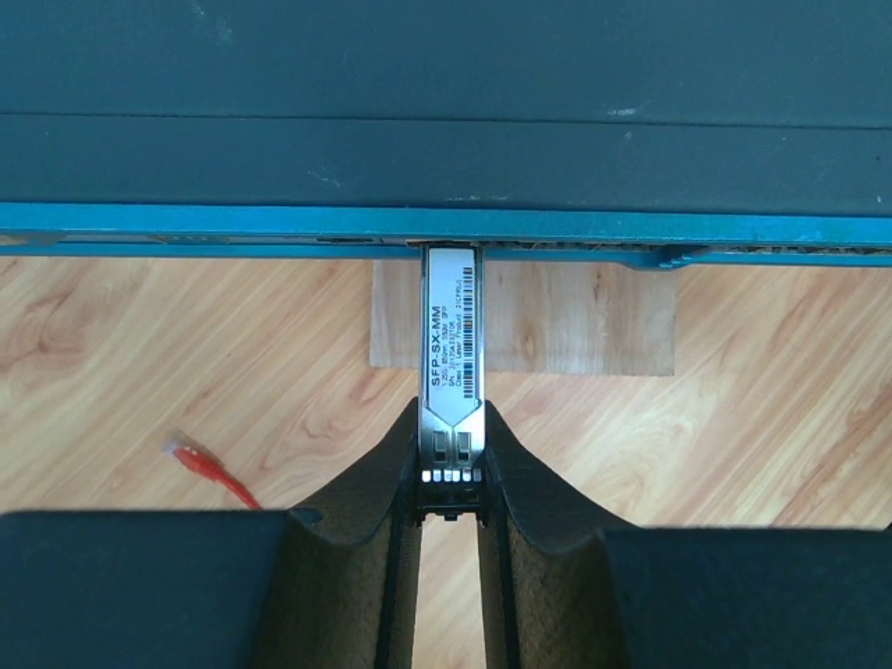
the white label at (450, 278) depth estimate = 5 in
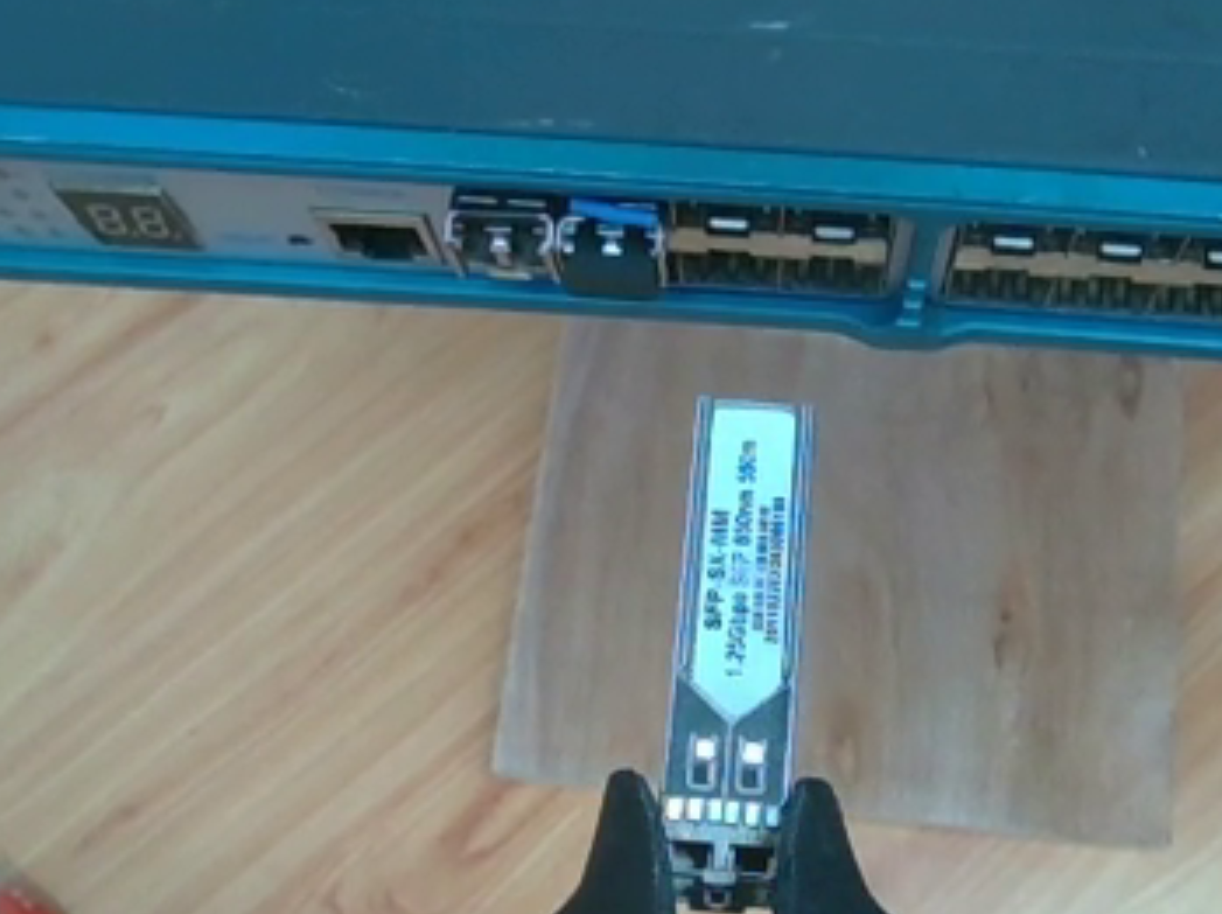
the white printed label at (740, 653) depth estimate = 6 in
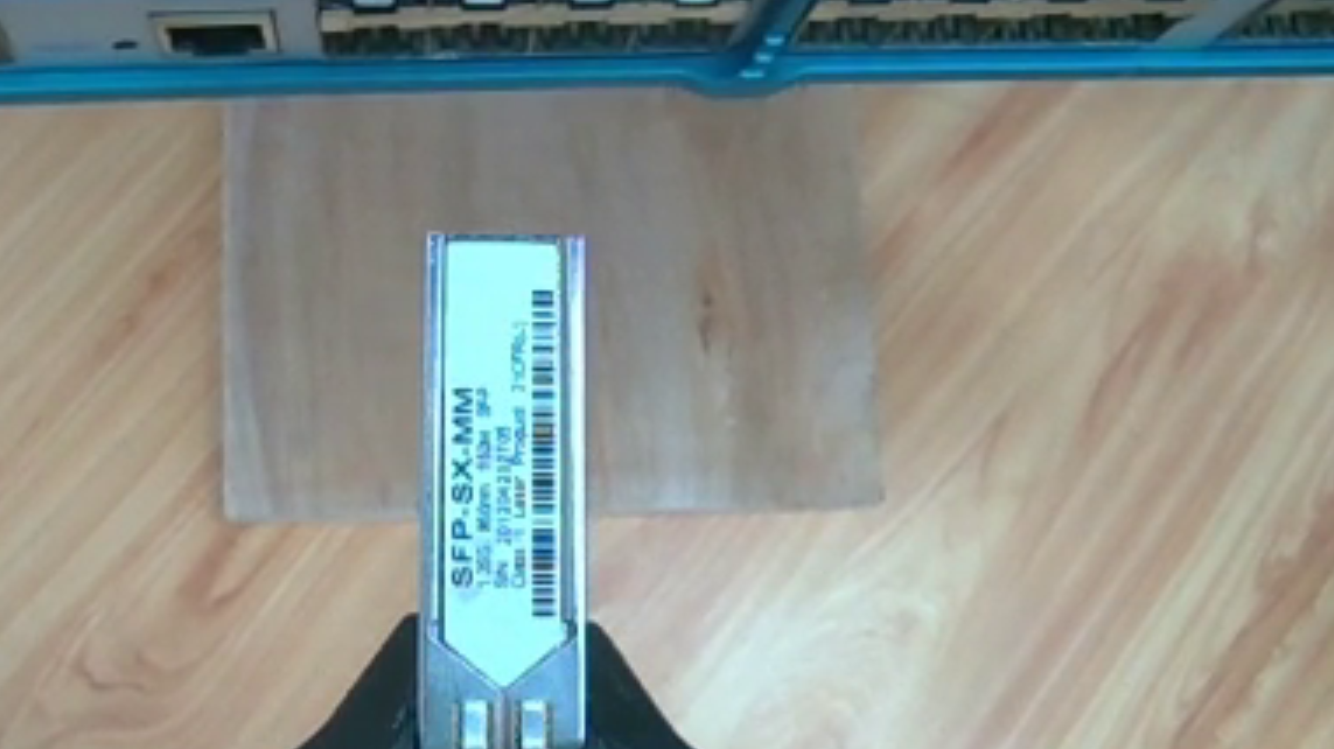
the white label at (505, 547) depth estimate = 4 in
